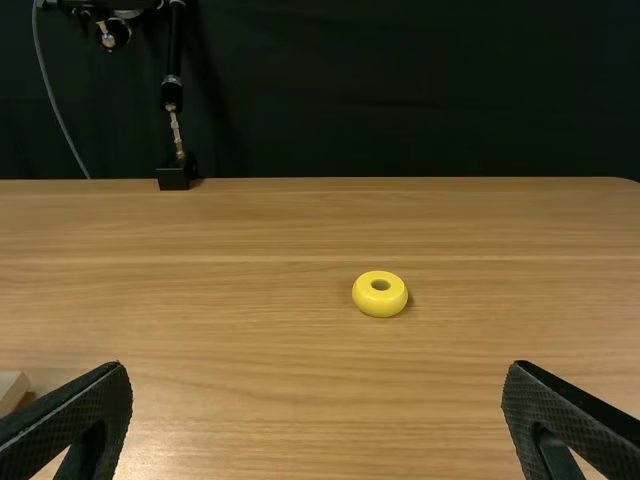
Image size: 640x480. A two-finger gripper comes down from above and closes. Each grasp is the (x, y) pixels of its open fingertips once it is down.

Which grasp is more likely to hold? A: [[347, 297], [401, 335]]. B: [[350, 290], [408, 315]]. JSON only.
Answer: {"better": "B", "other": "slips"}

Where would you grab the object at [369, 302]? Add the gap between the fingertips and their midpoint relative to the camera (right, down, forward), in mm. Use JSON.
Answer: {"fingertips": [[340, 296], [418, 304]], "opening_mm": 70, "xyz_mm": [59, 53, 351]}

